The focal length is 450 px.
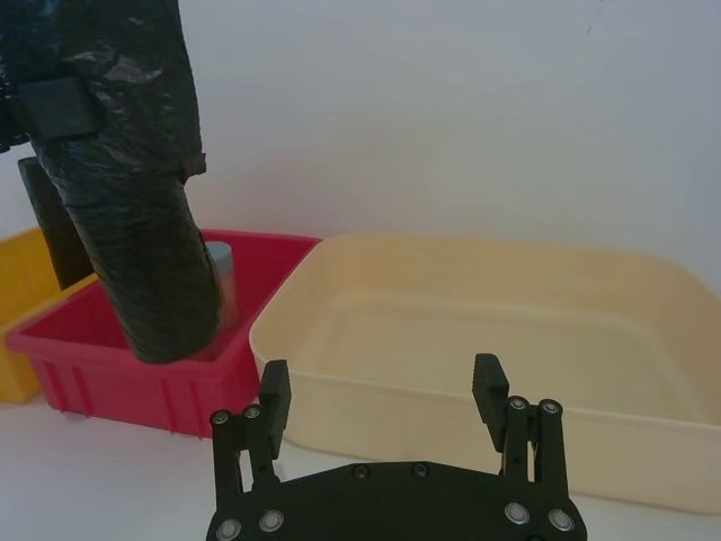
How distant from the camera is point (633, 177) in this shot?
45.6 cm

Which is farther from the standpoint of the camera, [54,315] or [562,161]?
[562,161]

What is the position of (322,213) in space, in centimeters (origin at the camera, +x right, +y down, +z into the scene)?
(-4.7, -6.9, 54.9)

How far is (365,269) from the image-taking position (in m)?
0.508

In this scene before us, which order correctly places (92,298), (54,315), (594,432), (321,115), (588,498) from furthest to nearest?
(321,115) > (92,298) > (54,315) > (588,498) > (594,432)

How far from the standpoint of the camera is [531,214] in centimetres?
49.4

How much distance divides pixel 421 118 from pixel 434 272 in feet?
0.546

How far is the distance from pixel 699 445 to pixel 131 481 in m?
0.344

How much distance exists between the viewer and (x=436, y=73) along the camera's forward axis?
0.454 meters

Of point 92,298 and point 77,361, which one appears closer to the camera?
point 77,361

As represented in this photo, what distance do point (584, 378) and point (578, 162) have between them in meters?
0.222

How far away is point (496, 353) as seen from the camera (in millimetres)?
424

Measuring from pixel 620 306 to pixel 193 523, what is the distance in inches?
17.15

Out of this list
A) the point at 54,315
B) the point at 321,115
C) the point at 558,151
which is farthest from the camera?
the point at 321,115

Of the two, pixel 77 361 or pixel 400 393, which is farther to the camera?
pixel 77 361

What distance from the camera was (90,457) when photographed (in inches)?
12.34

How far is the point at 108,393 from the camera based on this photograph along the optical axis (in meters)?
0.327

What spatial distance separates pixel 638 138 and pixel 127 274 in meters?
0.474

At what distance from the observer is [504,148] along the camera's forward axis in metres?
0.471

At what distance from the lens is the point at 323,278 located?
47.6 centimetres

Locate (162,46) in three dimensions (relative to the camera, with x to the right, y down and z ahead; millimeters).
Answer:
(-64, -72, 143)

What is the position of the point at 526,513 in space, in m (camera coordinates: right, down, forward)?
(0.038, 0.056, 0.100)

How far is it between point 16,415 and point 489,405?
38.1cm
